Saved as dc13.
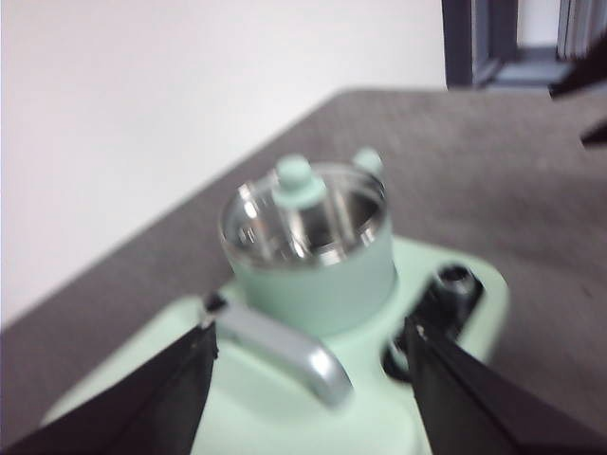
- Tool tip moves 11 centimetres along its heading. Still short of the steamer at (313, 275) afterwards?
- yes
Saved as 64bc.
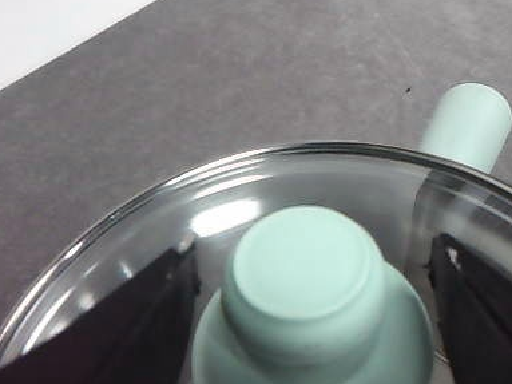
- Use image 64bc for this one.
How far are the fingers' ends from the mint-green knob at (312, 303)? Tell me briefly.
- Measured from the fingertips, the mint-green knob at (312, 303) is 1.6 centimetres away.
